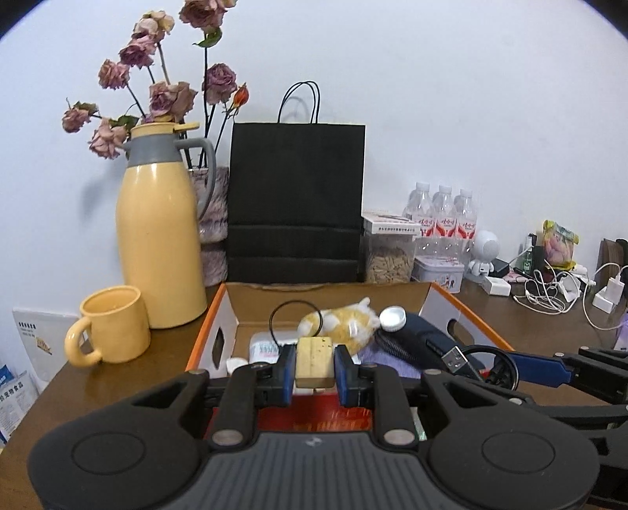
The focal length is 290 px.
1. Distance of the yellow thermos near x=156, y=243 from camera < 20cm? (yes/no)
no
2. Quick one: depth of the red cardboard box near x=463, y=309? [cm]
35.8cm
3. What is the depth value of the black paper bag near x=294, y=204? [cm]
52.8cm
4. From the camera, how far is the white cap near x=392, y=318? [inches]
12.2in
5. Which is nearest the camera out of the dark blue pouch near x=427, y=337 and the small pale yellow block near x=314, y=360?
the small pale yellow block
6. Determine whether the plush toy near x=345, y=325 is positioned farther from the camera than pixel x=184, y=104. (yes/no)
no
